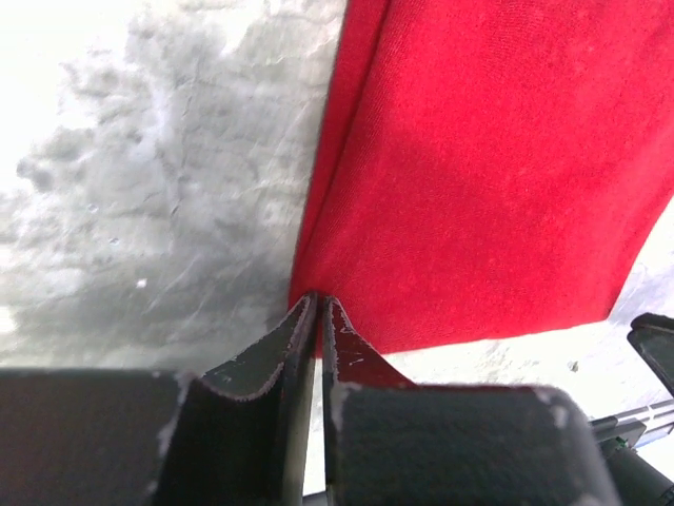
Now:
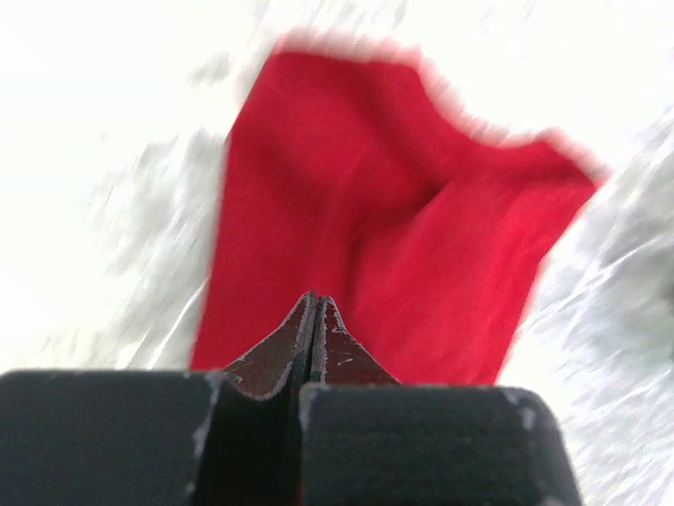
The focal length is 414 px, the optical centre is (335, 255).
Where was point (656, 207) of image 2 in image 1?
out of view
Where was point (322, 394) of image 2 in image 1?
on the gripper
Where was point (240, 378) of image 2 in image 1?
on the gripper
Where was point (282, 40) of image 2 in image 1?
out of view
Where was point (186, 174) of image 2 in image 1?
out of view
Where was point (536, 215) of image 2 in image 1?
out of view
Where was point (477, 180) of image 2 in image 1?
out of view
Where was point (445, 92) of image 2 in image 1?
out of view
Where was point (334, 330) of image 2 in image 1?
on the gripper
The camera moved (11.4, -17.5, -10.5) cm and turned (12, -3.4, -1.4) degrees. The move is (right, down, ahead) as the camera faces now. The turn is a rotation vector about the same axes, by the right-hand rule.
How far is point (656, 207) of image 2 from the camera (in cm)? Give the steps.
Match in image 1: out of view, so can't triangulate
Estimated depth ≈ 37.6 cm
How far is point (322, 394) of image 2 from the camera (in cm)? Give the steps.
Match in image 1: it moves with the camera, so can't triangulate
Estimated depth ≈ 3.3 cm
